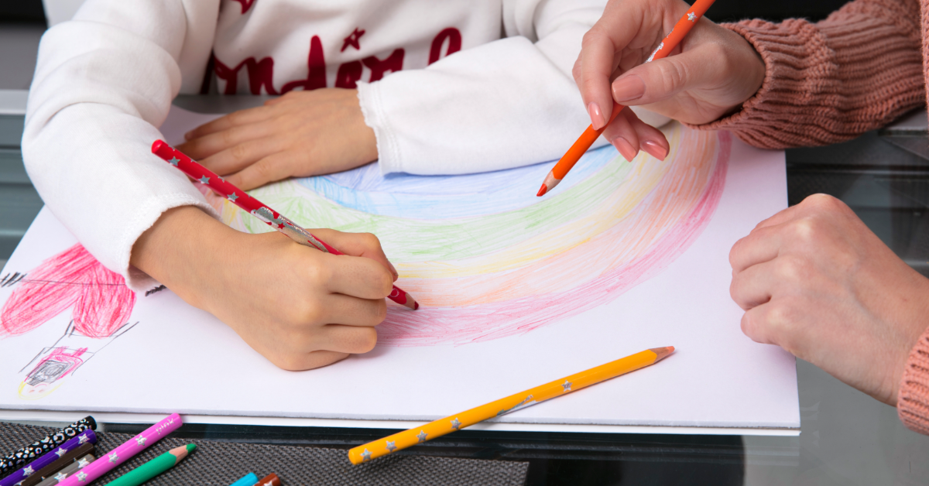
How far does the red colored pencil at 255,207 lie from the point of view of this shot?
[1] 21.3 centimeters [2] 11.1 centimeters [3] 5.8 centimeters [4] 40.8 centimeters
[4] 40.8 centimeters
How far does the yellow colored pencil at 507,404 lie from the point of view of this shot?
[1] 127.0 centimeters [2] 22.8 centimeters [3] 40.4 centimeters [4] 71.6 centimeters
[3] 40.4 centimeters
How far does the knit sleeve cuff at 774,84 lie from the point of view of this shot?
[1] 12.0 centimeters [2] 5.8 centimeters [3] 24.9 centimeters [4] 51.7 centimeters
[4] 51.7 centimeters
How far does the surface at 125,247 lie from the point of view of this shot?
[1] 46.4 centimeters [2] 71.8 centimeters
[1] 46.4 centimeters
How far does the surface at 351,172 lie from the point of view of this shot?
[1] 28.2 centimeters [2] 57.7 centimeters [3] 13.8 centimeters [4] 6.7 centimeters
[2] 57.7 centimeters
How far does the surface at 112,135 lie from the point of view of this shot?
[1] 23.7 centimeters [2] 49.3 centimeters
[2] 49.3 centimeters
